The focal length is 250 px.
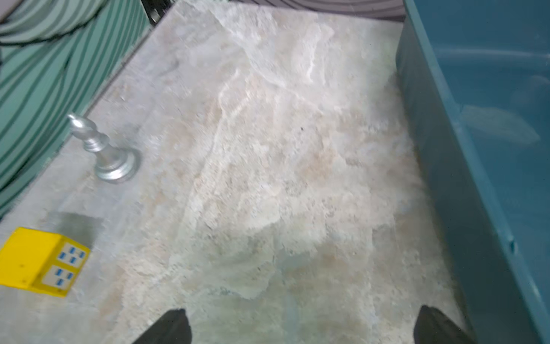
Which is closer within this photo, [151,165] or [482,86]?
[151,165]

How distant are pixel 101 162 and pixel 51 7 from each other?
0.194 m

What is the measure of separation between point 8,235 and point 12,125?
0.392 feet

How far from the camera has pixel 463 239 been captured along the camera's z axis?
13.2 centimetres

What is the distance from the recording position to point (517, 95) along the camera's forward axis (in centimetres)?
23.3

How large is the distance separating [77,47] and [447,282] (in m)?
0.424

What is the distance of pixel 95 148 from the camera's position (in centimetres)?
19.2

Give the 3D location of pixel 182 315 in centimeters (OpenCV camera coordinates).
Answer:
(-3.3, 4.8, 9.5)

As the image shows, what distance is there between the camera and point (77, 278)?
0.586ft

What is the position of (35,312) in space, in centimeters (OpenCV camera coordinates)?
(-14.5, 8.1, 17.0)

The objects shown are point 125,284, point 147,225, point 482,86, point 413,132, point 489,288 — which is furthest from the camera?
point 482,86

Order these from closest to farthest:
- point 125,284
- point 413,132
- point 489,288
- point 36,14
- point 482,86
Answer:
point 489,288 < point 125,284 < point 413,132 < point 482,86 < point 36,14

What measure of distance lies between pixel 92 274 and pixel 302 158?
0.541ft

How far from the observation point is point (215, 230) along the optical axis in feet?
0.620

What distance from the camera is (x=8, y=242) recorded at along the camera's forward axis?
0.164 meters

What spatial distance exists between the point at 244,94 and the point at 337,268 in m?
0.179

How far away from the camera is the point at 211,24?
0.333 metres

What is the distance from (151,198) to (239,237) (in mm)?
77

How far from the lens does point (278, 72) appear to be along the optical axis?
0.277 m

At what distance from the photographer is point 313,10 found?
1.224 ft

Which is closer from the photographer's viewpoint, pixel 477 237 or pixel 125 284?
pixel 477 237

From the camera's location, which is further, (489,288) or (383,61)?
(383,61)

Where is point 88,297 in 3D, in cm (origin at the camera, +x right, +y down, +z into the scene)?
(-11.6, 7.4, 17.2)
